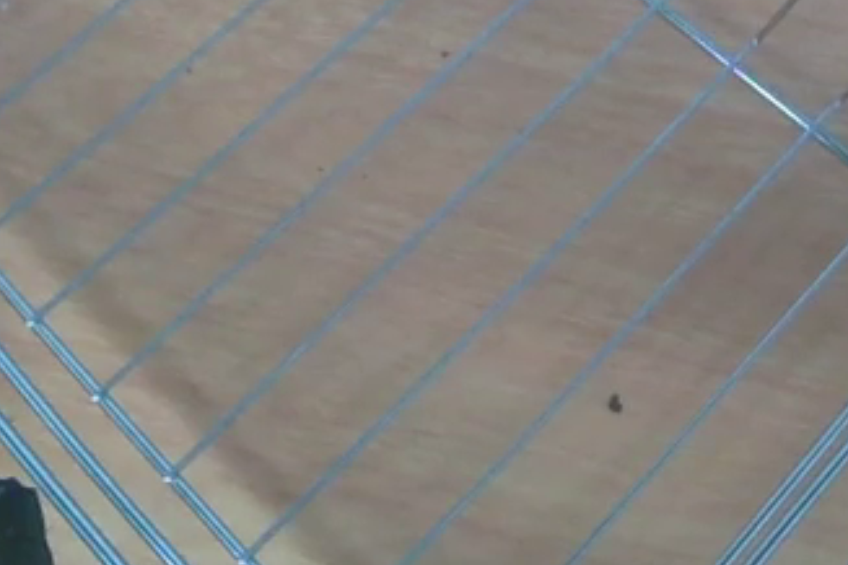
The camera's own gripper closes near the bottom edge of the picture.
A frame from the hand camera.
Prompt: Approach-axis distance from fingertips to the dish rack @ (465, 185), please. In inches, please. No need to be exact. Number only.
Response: 8

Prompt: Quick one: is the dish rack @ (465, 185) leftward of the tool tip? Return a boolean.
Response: True

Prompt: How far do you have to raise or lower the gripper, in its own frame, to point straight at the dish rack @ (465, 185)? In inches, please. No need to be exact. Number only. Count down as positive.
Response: 3

